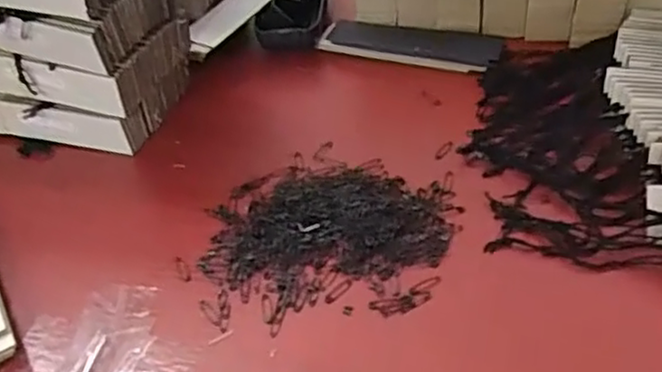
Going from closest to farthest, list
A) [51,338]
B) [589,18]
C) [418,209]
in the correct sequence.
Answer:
[51,338], [418,209], [589,18]

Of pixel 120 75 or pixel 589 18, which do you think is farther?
pixel 589 18

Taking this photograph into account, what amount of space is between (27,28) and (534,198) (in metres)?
0.312

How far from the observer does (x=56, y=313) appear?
375 mm

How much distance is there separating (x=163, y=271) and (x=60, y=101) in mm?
141

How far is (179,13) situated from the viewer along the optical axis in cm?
46.9

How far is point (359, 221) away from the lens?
15.59 inches

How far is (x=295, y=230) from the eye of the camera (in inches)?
15.56

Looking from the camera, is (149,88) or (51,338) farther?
(149,88)

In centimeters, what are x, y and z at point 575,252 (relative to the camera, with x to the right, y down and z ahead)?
(13.1, 3.6, 37.1)

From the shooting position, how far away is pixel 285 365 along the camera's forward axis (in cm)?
33.5

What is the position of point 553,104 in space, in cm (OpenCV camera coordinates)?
(14.6, -5.4, 45.7)

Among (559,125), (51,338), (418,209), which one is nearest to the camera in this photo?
(51,338)

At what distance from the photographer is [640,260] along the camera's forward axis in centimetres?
36.1

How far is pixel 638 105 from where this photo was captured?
0.411 metres

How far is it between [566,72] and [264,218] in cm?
23.5

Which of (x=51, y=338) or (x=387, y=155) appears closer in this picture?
(x=51, y=338)

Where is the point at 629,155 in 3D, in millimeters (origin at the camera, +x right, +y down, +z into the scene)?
(177, -18, 411)

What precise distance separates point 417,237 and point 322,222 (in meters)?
0.055

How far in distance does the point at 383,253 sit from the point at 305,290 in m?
0.048

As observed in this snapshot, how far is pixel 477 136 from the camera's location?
446 millimetres

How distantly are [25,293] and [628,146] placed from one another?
360mm

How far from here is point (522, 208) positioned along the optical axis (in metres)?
0.399
